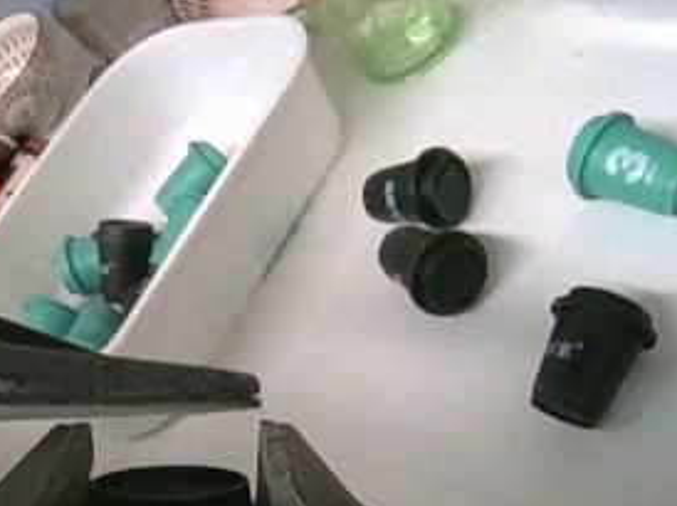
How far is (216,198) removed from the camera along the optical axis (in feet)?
1.466

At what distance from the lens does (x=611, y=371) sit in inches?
13.69

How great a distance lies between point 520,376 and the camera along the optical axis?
386 millimetres

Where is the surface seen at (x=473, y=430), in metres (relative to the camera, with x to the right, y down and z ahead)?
(0.050, 0.068, 0.379)

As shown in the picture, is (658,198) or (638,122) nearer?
(658,198)

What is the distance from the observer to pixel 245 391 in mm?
183

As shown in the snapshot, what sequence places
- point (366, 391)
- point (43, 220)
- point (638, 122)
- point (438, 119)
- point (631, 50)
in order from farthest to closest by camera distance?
point (43, 220)
point (438, 119)
point (631, 50)
point (638, 122)
point (366, 391)

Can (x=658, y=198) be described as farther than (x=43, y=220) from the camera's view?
No

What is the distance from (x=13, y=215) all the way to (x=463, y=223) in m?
0.253

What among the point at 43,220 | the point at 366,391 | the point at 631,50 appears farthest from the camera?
the point at 43,220

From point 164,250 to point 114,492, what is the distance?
380mm

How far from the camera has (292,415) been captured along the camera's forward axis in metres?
0.425

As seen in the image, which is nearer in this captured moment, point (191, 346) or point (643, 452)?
point (643, 452)

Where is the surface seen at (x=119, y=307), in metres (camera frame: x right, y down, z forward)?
(-0.117, 0.029, 0.510)

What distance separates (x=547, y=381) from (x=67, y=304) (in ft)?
1.025

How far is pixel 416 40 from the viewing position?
0.522 metres

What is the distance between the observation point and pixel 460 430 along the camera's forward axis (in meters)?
0.382

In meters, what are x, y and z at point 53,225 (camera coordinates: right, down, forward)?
(-0.167, -0.016, 0.557)

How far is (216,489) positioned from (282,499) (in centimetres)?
2.4

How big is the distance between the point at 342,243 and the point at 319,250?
0.038 ft

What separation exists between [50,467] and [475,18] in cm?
47.0

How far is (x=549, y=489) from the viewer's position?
34.9cm

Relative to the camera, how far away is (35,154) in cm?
67.5
